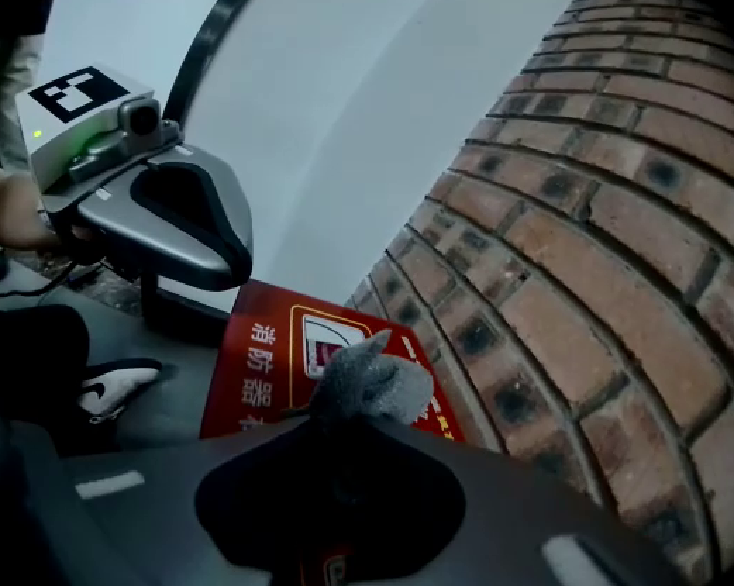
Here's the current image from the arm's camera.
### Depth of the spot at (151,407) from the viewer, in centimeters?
36.7

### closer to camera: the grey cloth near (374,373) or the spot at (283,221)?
grey cloth near (374,373)

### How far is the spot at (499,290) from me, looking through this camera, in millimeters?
202

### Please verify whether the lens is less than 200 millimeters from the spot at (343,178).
no

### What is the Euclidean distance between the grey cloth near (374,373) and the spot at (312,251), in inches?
16.0

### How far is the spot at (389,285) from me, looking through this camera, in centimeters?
36.3

